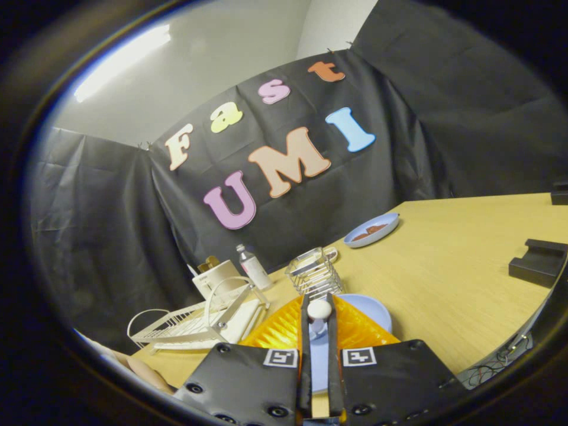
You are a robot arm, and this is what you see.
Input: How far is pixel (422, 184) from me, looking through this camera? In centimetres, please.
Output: It's about 76.4 cm away.
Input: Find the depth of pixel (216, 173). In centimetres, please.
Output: Roughly 114.1 cm.
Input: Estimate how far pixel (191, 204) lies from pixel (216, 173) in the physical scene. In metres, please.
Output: Roughly 0.285 m in a straight line.
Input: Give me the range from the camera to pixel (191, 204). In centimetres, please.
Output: About 118.5 cm.
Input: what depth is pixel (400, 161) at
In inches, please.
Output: Estimated at 31.9 in.
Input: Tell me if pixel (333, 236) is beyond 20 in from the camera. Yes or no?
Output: Yes.
